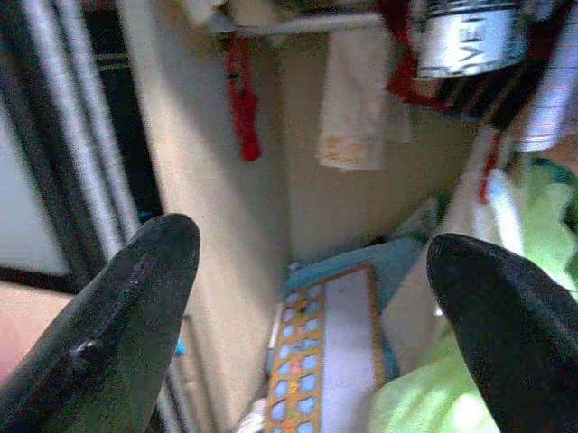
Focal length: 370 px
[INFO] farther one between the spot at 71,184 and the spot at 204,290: the spot at 204,290
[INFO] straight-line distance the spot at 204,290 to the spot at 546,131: 395 millimetres
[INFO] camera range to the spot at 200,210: 450 millimetres
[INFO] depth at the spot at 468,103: 294 millimetres
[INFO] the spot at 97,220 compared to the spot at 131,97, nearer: the spot at 97,220
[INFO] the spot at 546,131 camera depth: 202 millimetres
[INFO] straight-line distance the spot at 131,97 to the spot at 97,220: 151 millimetres
